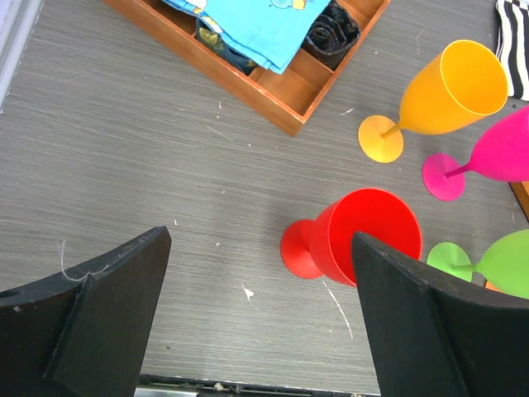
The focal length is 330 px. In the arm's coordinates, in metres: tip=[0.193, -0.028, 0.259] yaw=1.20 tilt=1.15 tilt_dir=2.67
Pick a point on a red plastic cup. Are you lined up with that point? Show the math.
Red plastic cup: at (316, 247)
Where the gripper would land if lowered vertically: (217, 265)
Offset right in the picture ≈ 0.075 m
Offset up in the picture ≈ 0.010 m
Picture right, in the arm's axes = (cos(yaw), sin(yaw)) = (cos(1.20), sin(1.20)) = (0.362, 0.932)
Picture up, in the arm's axes = (-sin(yaw), cos(yaw)) = (-0.932, 0.362)
Move = offset right · picture right + offset up · picture up = 0.075 · (0.362, 0.932) + 0.010 · (-0.932, 0.362) = (0.018, 0.074) m
New position = tip + move = (0.193, -0.028) + (0.018, 0.074) = (0.211, 0.046) m
Distance to move = √(0.018² + 0.074²) = 0.076 m
Lined up (within 0.02 m)? 0.076 ≥ 0.02, so no
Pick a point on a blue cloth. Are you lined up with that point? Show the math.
Blue cloth: at (267, 31)
Where the gripper would land if lowered vertically: (217, 265)
Offset right in the picture ≈ 0.042 m
Offset up in the picture ≈ 0.278 m
Picture right, in the arm's axes = (cos(yaw), sin(yaw)) = (cos(1.20), sin(1.20)) = (0.362, 0.932)
Picture up, in the arm's axes = (-sin(yaw), cos(yaw)) = (-0.932, 0.362)
Move = offset right · picture right + offset up · picture up = 0.042 · (0.362, 0.932) + 0.278 · (-0.932, 0.362) = (-0.244, 0.140) m
New position = tip + move = (0.193, -0.028) + (-0.244, 0.140) = (-0.051, 0.112) m
Distance to move = √((-0.244)² + 0.140²) = 0.281 m
Lined up (within 0.02 m)? 0.281 ≥ 0.02, so no
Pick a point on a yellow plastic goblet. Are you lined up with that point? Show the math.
Yellow plastic goblet: at (459, 88)
Where the gripper would land if lowered vertically: (217, 265)
Offset right in the picture ≈ 0.258 m
Offset up in the picture ≈ 0.197 m
Picture right, in the arm's axes = (cos(yaw), sin(yaw)) = (cos(1.20), sin(1.20)) = (0.362, 0.932)
Picture up, in the arm's axes = (-sin(yaw), cos(yaw)) = (-0.932, 0.362)
Move = offset right · picture right + offset up · picture up = 0.258 · (0.362, 0.932) + 0.197 · (-0.932, 0.362) = (-0.090, 0.312) m
New position = tip + move = (0.193, -0.028) + (-0.090, 0.312) = (0.103, 0.284) m
Distance to move = √((-0.090)² + 0.312²) = 0.325 m
Lined up (within 0.02 m)? 0.325 ≥ 0.02, so no
